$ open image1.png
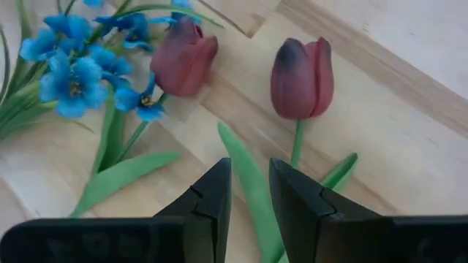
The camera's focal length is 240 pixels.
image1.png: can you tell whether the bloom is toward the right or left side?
Left.
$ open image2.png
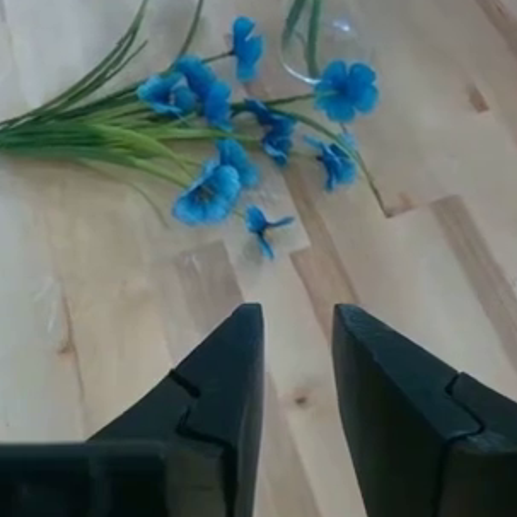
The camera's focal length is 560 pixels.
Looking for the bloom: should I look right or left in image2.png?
Right.
